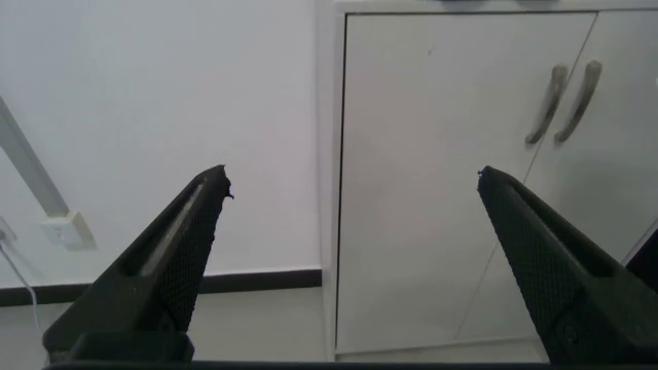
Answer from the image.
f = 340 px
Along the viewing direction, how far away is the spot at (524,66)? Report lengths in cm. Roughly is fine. That's 37 centimeters.
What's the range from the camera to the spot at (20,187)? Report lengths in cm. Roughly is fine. The spot at (20,187) sits about 70 centimeters away.
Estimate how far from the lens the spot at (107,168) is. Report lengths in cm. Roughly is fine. Around 70 centimeters.
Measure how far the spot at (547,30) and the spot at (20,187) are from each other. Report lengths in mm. They're about 966 millimeters apart.
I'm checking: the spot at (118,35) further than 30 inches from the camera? no
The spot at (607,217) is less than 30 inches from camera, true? yes
